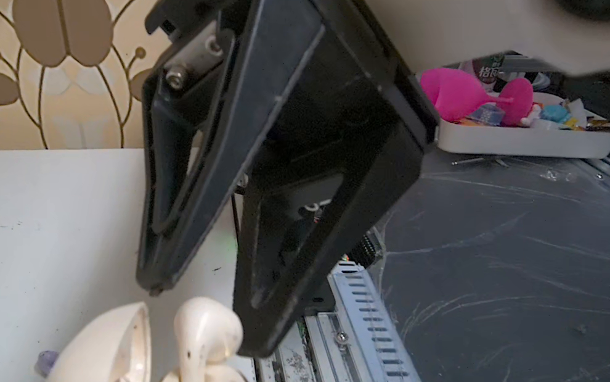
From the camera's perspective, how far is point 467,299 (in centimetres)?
44.1

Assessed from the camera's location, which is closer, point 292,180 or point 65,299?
point 292,180

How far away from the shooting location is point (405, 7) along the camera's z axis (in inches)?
5.29

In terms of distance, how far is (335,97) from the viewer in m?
0.143

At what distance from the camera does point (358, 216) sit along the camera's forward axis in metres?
0.132

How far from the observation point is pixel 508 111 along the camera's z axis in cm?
81.5

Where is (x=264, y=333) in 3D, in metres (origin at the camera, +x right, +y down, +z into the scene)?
(-0.012, 0.038, 0.116)

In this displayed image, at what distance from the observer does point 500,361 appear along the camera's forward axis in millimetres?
384

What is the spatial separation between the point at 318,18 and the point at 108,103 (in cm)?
63.6

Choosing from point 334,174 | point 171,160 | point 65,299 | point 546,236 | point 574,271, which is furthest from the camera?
point 546,236

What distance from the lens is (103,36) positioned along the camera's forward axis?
0.604 metres

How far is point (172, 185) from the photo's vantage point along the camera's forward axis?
0.393 ft

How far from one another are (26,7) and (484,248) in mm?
691

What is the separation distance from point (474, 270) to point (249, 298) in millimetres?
400

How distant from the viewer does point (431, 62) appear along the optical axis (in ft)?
0.488

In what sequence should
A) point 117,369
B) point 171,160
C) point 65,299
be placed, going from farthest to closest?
point 65,299
point 171,160
point 117,369

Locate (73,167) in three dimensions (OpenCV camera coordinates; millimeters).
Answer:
(-345, -34, 557)

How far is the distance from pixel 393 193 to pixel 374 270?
32.7 cm

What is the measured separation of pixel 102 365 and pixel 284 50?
0.275ft

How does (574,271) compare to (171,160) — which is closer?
(171,160)

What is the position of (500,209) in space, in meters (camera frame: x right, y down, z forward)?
(0.234, 0.024, 0.589)

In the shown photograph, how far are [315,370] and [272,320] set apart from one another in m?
0.256

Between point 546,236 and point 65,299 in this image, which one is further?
point 546,236
